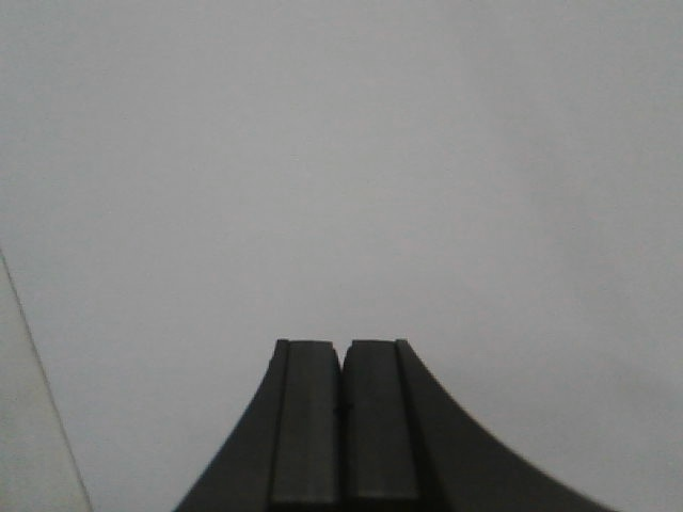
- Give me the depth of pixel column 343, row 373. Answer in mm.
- 99 mm
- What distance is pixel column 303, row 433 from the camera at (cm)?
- 8.2 cm
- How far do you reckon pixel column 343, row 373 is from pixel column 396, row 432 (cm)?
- 1.7 cm
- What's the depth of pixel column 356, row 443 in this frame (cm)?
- 8.2 cm
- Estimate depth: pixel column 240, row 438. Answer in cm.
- 8.1 cm
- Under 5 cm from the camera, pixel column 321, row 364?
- nope
